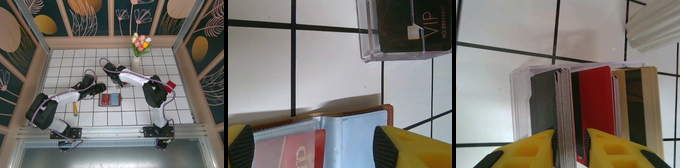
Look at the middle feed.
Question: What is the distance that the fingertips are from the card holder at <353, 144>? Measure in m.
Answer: 0.100 m

